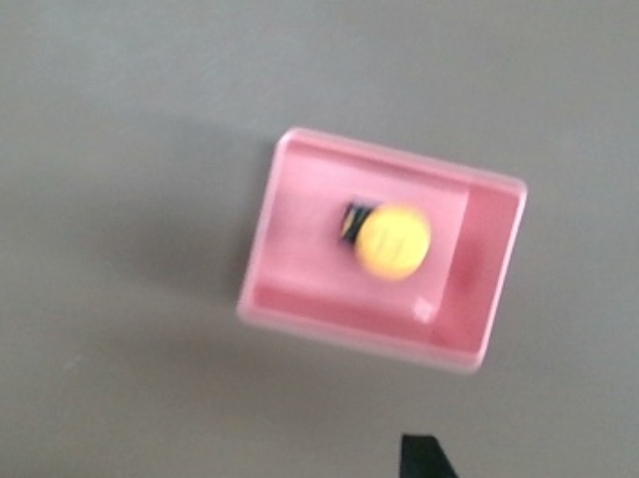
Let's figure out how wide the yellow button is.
About 4.0 cm.

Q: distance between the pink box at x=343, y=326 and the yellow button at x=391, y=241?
About 7.4 cm.

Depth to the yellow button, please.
About 38.0 cm.

